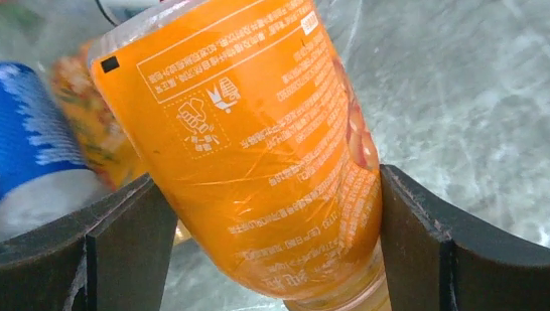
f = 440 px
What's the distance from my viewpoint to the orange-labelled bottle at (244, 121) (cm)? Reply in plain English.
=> The orange-labelled bottle at (244, 121) sits 10.0cm from the camera.
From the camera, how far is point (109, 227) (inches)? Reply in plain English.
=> The range from the camera to point (109, 227) is 3.7in.
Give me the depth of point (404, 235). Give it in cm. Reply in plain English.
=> The camera is separated from point (404, 235) by 10.8cm.
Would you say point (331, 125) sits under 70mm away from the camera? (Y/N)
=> N.
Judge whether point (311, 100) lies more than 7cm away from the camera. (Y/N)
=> Y.
